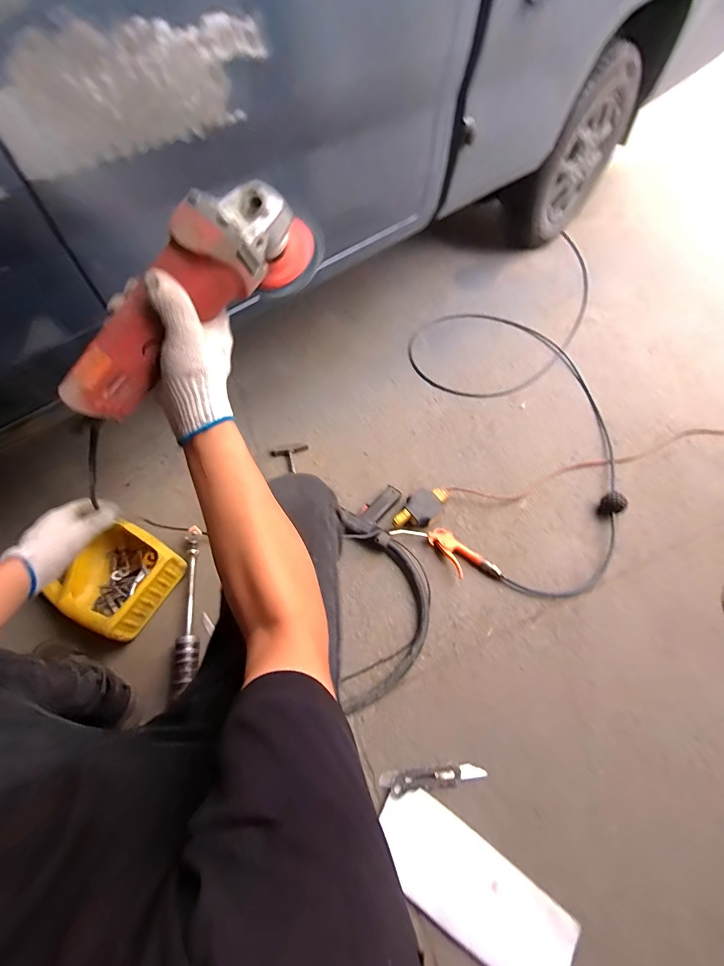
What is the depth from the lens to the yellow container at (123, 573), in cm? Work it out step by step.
Edge pixels: (151, 534), (80, 626)
Real size across the line of sight ≈ 25.5 cm
Apparent size = √((151 − 80)² + (626 − 534)²) = 116 px
Focal length ≈ 370 px
Distance = focal length × real size / apparent size = 370 × 25.5 / 116 = 81.3 cm
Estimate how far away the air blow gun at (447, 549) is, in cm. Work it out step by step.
Edge pixels: (390, 531), (503, 577)
Real size across the line of sight ≈ 29.4 cm
Apparent size = √((503 − 390)² + (577 − 531)²) = 122 px
Distance = focal length × real size / apparent size = 370 × 29.4 / 122 = 89.2 cm
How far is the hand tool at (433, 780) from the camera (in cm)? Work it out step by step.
Edge pixels: (379, 786), (487, 773)
Real size across the line of sight ≈ 20.1 cm
Apparent size = √((487 − 379)² + (786 − 773)²) = 109 px
Distance = focal length × real size / apparent size = 370 × 20.1 / 109 = 68.2 cm
